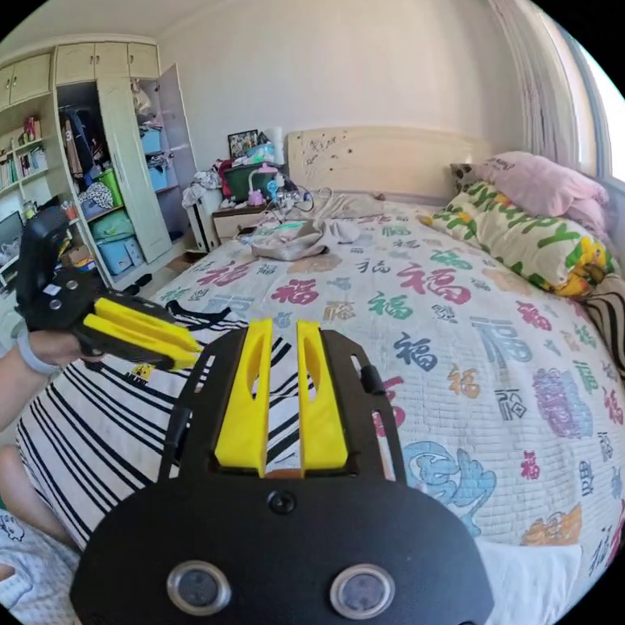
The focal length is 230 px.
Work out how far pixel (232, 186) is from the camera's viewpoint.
156.0 cm

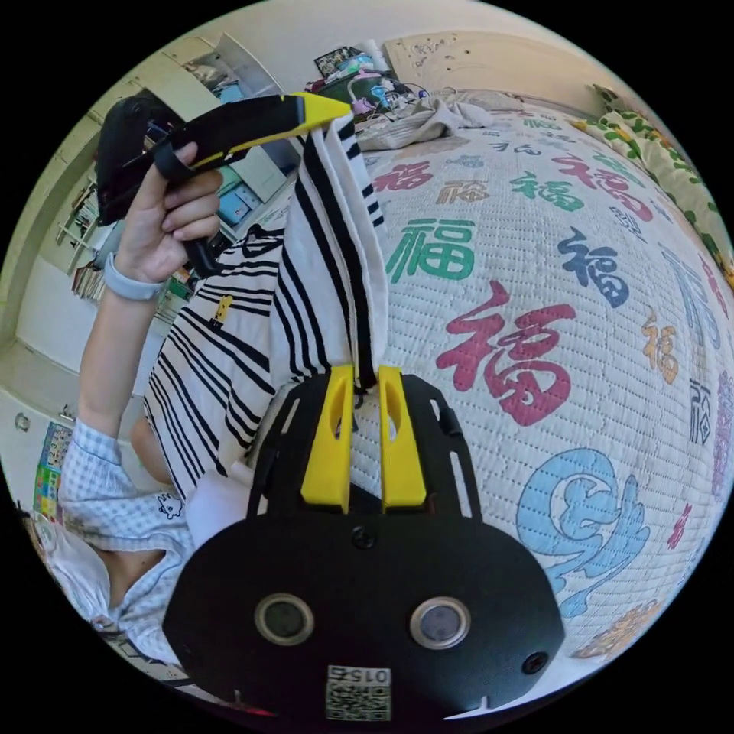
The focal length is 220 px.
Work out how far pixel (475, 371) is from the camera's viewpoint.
14.1 cm

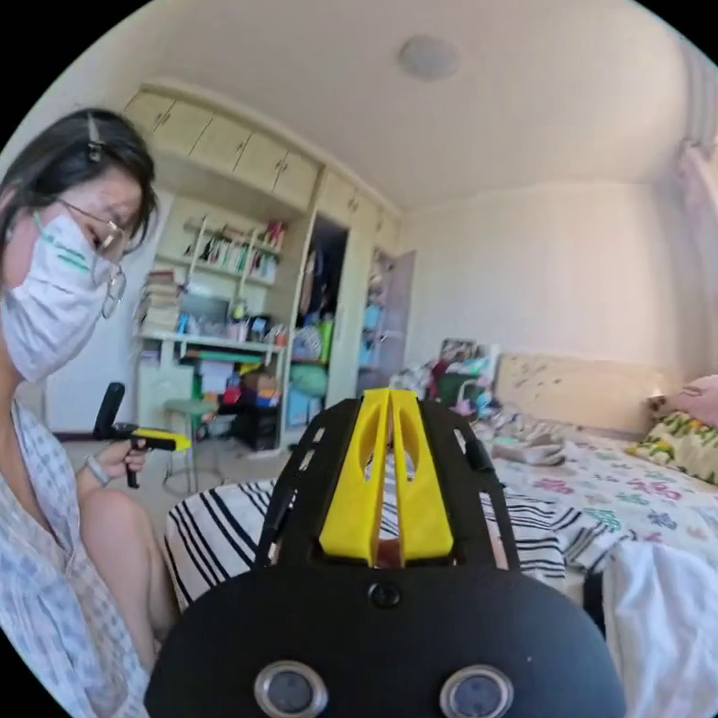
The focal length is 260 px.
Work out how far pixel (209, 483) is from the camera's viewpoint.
123.5 cm

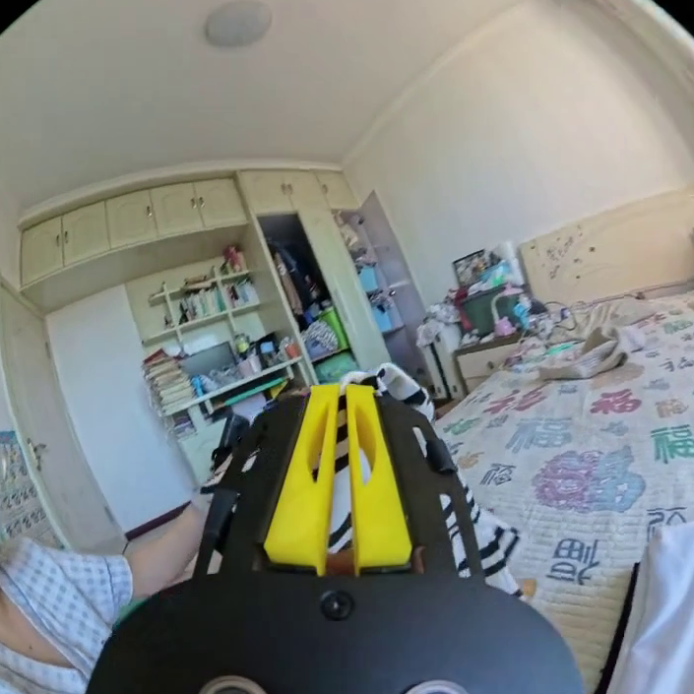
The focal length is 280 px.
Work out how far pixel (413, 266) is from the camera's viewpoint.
252.7 cm

